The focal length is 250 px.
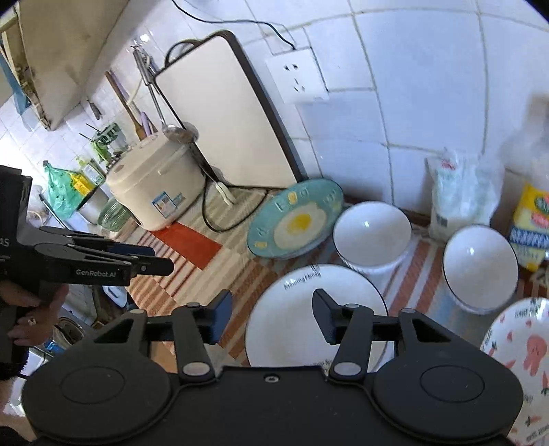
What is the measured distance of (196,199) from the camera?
2.365 feet

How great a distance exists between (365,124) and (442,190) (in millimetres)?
151

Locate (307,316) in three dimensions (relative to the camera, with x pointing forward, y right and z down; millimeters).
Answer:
(346, 52, 110)

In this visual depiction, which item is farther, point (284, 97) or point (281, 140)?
point (281, 140)

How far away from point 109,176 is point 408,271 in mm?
739

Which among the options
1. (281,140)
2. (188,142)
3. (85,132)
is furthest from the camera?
(85,132)

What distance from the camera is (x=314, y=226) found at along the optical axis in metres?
0.44

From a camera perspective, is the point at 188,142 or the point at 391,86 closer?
the point at 391,86

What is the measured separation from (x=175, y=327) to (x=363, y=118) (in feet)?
1.23

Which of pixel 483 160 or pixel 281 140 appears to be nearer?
pixel 483 160

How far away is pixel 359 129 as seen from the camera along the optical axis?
0.36 metres

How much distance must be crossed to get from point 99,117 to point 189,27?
1141mm

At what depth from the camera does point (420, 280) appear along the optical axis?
0.33 meters

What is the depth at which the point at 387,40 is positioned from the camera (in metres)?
0.21

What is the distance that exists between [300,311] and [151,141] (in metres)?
0.59

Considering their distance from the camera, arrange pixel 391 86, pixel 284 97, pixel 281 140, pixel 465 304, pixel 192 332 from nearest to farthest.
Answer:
pixel 192 332
pixel 465 304
pixel 391 86
pixel 284 97
pixel 281 140

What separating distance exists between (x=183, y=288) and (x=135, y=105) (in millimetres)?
693

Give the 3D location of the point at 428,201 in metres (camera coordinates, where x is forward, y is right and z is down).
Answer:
(0.370, 0.267, -0.061)

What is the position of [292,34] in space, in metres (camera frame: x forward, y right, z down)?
(0.277, 0.030, -0.290)

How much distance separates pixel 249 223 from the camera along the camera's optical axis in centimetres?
56.4

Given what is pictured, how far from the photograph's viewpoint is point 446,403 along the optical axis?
0.121ft

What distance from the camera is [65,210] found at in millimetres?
1413

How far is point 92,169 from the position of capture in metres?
1.48
